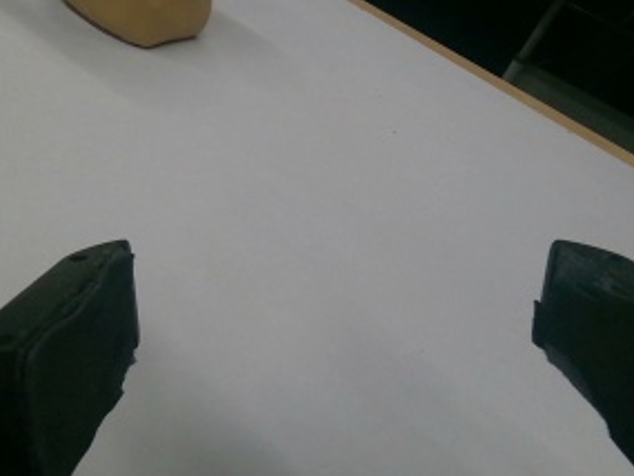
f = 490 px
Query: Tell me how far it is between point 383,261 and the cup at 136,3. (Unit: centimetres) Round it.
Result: 17 centimetres
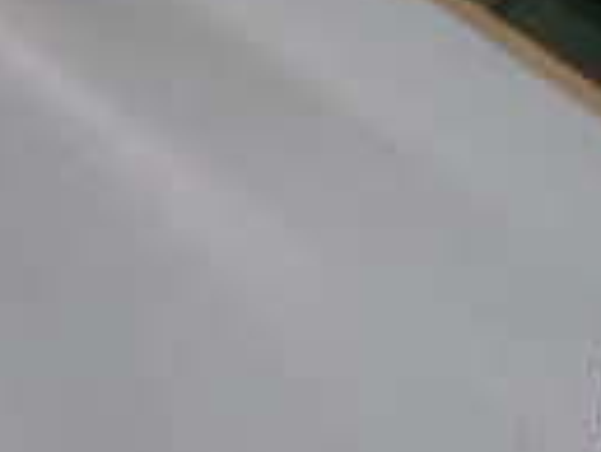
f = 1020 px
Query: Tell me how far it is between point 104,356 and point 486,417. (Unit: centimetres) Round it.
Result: 10 centimetres
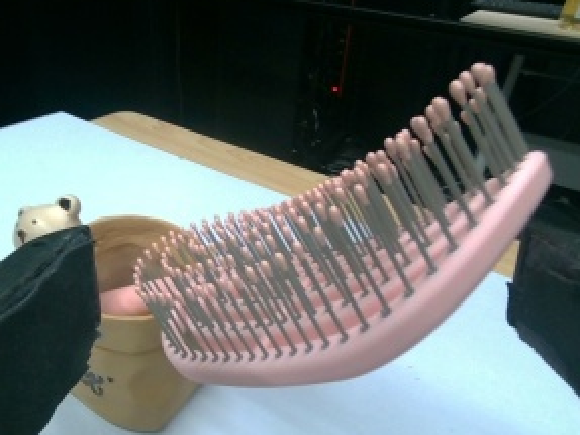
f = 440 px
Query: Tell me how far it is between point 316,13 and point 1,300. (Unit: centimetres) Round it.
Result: 110 centimetres
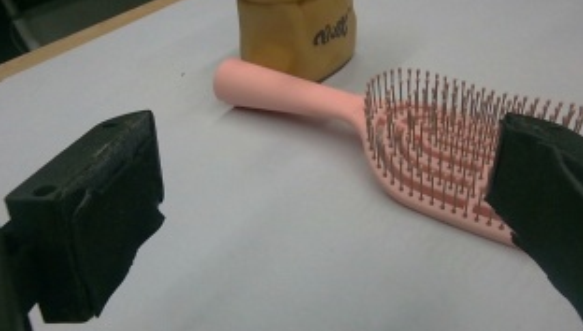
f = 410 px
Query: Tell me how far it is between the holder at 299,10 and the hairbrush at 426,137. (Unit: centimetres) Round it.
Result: 11 centimetres
